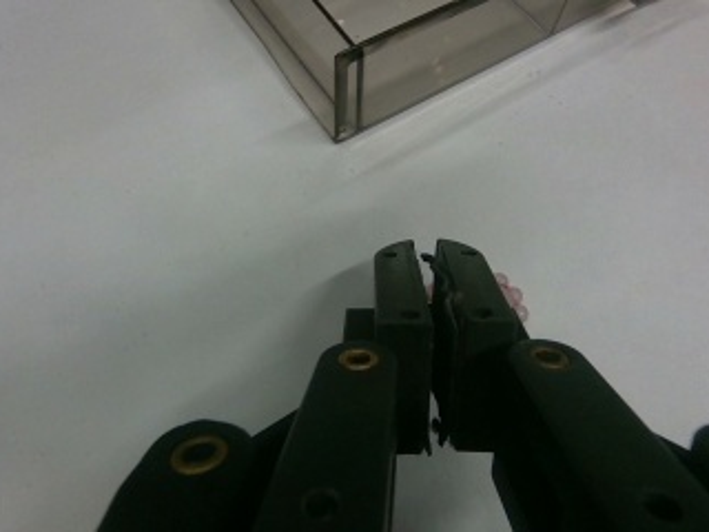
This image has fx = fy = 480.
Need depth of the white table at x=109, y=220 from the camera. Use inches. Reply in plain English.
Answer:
Estimated at 4.9 in.
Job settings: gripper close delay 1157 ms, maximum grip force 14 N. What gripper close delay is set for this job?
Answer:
1157 ms
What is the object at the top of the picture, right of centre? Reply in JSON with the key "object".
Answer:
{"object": "clear smoky plastic box or tray"}
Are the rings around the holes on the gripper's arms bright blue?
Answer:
No, they're brass-coloured.
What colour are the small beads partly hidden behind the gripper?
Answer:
The beads are pink.
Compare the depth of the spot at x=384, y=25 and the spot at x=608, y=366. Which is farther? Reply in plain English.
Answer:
The spot at x=384, y=25, it's more distant.
